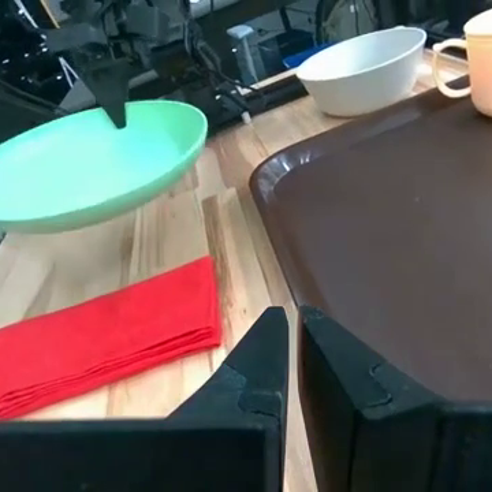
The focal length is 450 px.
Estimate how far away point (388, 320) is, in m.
0.30
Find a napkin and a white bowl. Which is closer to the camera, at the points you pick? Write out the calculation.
Napkin: at (60, 354), depth ≈ 37.8 cm
White bowl: at (357, 75), depth ≈ 52.6 cm
Depths: 37.8 < 52.6
Answer: napkin
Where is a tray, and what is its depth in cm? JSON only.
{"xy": [470, 227], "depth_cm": 34.0}
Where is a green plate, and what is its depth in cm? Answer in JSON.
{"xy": [75, 171], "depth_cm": 48.1}
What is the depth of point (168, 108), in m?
0.51
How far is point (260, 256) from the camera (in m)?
0.41
